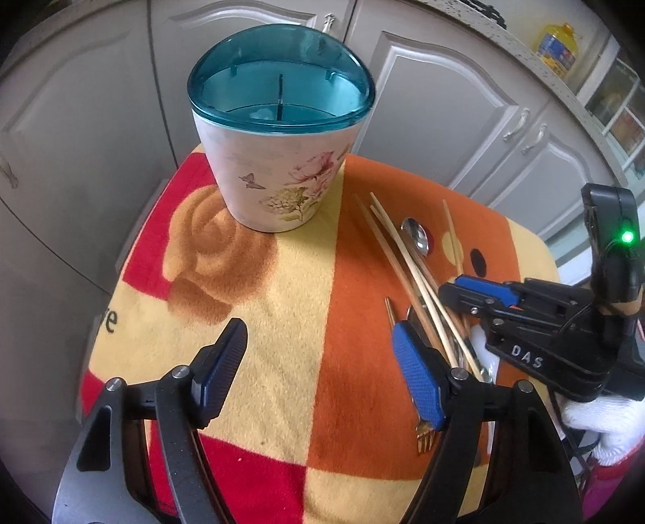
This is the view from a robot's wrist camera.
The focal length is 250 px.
Judging by depth only, is the gold fork at x=423, y=435 nearer to the viewer than pixel x=381, y=177? Reply YES or NO.
Answer: YES
Distance of pixel x=306, y=460 from camera < 30 centimeters? Reply YES or NO.
Answer: YES
Where along the depth axis is pixel x=314, y=295, counting from the camera, in centimetres?
Answer: approximately 19.3 centimeters
Where along the depth axis is pixel x=287, y=96, counting from the camera, in centimetres?
Answer: approximately 16.4 centimeters
